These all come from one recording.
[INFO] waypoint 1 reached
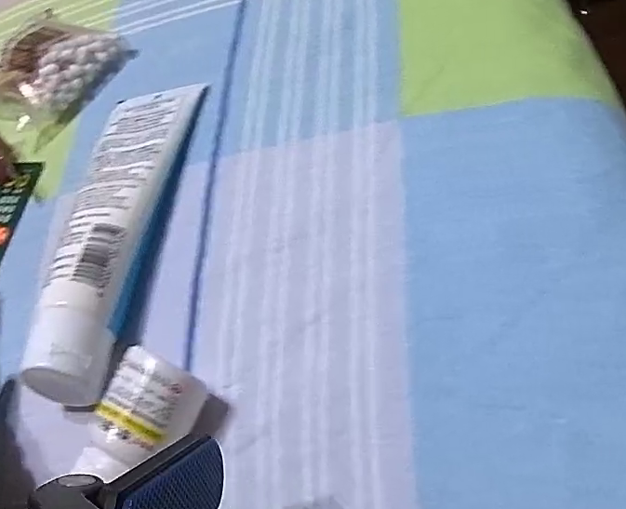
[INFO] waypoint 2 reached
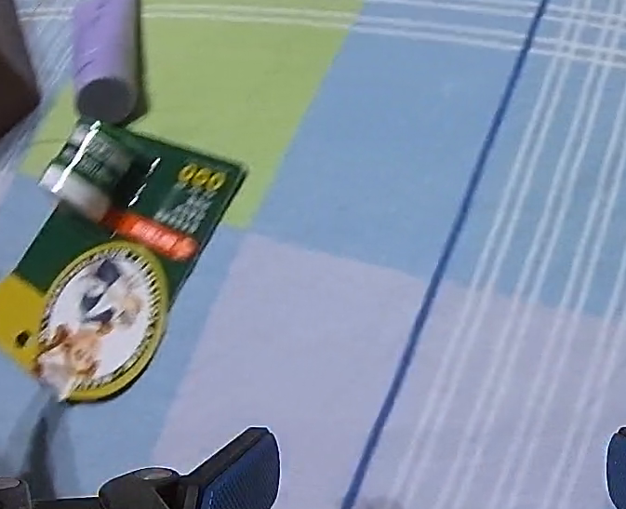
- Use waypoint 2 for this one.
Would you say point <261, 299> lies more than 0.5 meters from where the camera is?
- Nope
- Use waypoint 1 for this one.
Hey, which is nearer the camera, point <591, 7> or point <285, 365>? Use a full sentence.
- Of point <591, 7> and point <285, 365>, the lower depth value goes to point <285, 365>.
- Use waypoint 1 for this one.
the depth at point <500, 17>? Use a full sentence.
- As far as I can tell, point <500, 17> is 0.262 meters from the camera.
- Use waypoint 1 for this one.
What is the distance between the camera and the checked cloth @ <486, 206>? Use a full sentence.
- The camera is separated from the checked cloth @ <486, 206> by 0.218 meters.
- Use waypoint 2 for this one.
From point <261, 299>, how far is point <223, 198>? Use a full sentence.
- The real-world distance between point <261, 299> and point <223, 198> is approximately 0.046 meters.
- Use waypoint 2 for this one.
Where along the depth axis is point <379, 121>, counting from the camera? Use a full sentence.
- The depth at point <379, 121> is 0.257 meters.
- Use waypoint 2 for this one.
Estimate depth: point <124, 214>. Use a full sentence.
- Looking through the camera, point <124, 214> is about 0.285 meters away.
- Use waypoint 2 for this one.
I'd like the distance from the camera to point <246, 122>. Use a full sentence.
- Point <246, 122> sits 0.281 meters from the camera.
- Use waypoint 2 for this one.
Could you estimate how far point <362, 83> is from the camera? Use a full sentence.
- Relative to the camera, point <362, 83> sits at a depth of 0.267 meters.
